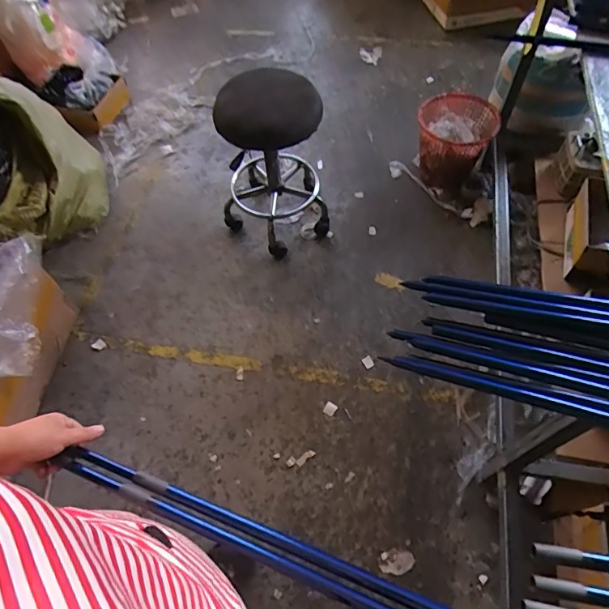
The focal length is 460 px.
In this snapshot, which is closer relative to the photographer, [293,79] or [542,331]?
[542,331]

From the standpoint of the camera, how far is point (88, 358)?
4.618ft

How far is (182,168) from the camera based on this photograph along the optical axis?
5.682ft

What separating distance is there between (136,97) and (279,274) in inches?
36.30

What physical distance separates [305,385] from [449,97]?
113.2cm

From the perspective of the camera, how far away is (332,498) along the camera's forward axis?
1185 millimetres

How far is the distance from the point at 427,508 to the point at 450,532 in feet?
0.253

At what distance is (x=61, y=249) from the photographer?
5.072 feet

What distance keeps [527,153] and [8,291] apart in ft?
5.507

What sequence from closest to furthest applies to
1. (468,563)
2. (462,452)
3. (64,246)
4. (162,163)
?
(468,563), (462,452), (64,246), (162,163)

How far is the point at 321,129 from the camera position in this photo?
190.4 cm

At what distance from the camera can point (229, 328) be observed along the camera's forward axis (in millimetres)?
1442

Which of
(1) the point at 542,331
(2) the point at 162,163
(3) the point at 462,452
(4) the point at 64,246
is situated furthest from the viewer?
(2) the point at 162,163

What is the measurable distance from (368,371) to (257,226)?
62.1 cm

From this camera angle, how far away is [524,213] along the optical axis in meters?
1.584

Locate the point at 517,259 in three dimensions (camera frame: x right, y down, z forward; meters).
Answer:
(0.732, -0.154, 1.565)

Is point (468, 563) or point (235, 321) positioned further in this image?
point (235, 321)

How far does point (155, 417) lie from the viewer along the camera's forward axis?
4.348ft

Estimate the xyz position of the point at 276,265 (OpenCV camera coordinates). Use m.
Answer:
(-0.096, -0.135, 1.574)

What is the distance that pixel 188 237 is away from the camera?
62.42 inches

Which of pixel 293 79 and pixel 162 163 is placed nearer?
pixel 293 79

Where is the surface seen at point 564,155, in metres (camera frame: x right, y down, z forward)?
(0.862, -0.493, 1.516)

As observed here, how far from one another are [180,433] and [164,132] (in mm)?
1129
